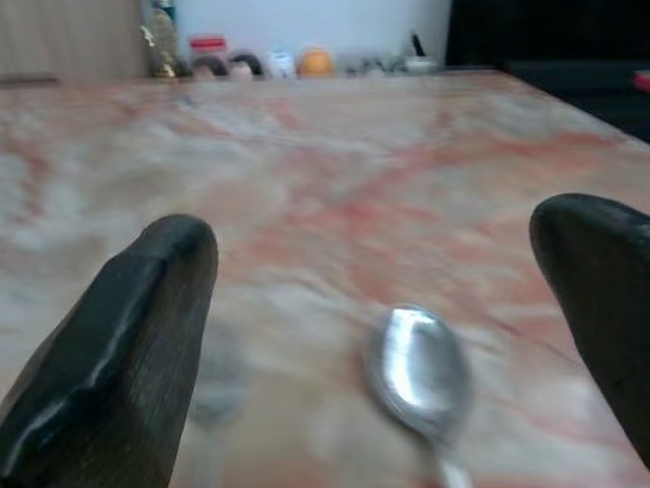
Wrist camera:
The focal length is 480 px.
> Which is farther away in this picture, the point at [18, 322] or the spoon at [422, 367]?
point at [18, 322]
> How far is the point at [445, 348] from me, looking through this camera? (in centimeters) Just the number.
22.5
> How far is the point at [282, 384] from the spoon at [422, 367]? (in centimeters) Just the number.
6.3
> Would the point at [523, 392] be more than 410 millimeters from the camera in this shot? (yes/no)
No
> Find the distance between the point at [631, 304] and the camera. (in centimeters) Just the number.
7.5
